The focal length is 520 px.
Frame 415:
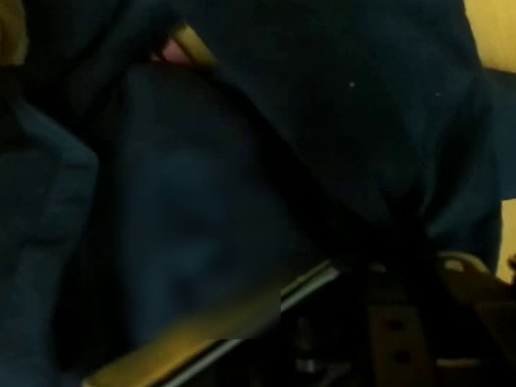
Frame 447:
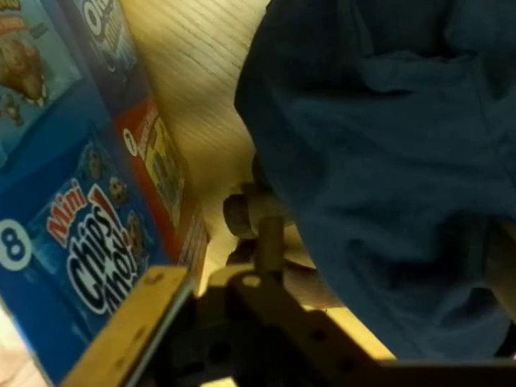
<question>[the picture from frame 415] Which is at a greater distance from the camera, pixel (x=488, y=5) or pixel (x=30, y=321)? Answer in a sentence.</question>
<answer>Seen from the camera, of pixel (x=488, y=5) and pixel (x=30, y=321) the further one is pixel (x=488, y=5).</answer>
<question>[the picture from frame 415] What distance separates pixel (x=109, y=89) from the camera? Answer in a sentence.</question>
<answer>The camera sees pixel (x=109, y=89) at a depth of 0.211m.</answer>
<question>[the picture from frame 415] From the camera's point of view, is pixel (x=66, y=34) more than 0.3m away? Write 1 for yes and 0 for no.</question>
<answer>0</answer>
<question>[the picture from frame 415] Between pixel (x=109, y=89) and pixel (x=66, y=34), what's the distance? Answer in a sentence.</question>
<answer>Pixel (x=109, y=89) and pixel (x=66, y=34) sit about 0.025m from each other.</answer>
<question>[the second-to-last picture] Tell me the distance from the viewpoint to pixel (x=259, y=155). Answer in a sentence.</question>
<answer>The distance between the lens and pixel (x=259, y=155) is 0.189m.</answer>
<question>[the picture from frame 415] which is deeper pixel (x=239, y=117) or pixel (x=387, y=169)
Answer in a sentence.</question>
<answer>Of pixel (x=239, y=117) and pixel (x=387, y=169), the more remote from the camera is pixel (x=239, y=117).</answer>
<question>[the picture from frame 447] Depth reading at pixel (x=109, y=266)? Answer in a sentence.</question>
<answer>Pixel (x=109, y=266) lies at roughly 0.192m from the camera.</answer>
